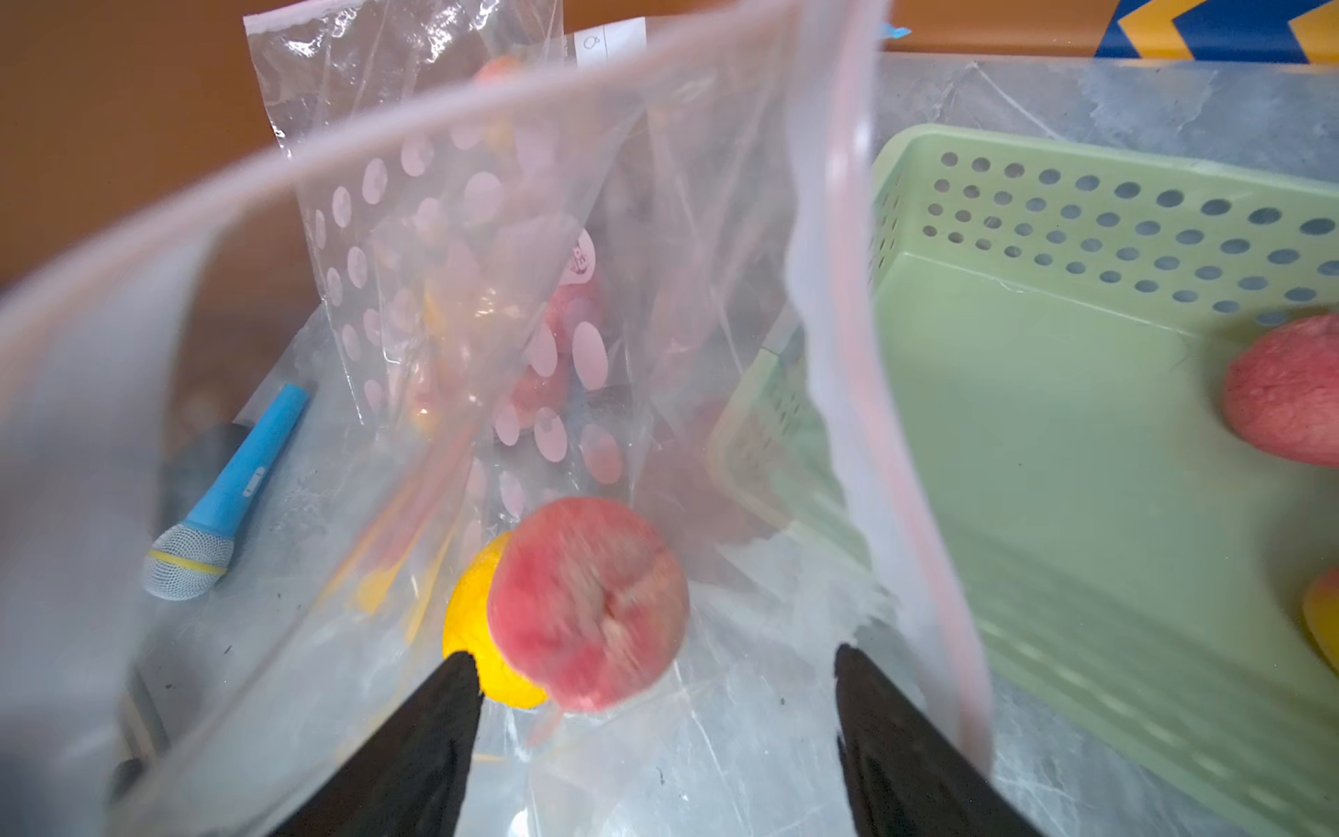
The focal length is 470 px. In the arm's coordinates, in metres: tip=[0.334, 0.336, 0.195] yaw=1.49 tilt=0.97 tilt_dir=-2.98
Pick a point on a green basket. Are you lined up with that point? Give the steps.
Green basket: at (1086, 360)
Going straight down, the gripper lands at: (766, 669)
Gap right in the picture ≈ 0.182 m
Gap up in the picture ≈ 0.137 m
Picture right, in the arm's axes = (cos(yaw), sin(yaw)) = (cos(1.49), sin(1.49)) = (0.081, 0.997)
Picture up, in the arm's axes = (-sin(yaw), cos(yaw)) = (-0.997, 0.081)
Move = gap right × picture right + gap up × picture up = 0.182 × (0.081, 0.997) + 0.137 × (-0.997, 0.081) = (-0.122, 0.193) m
Target = tip + move = (0.334, 0.336) + (-0.122, 0.193) = (0.212, 0.529) m
Distance to move = √((-0.122)² + 0.193²) = 0.228 m
Lined up (within 0.02 m)? 0.228 ≥ 0.02, so no
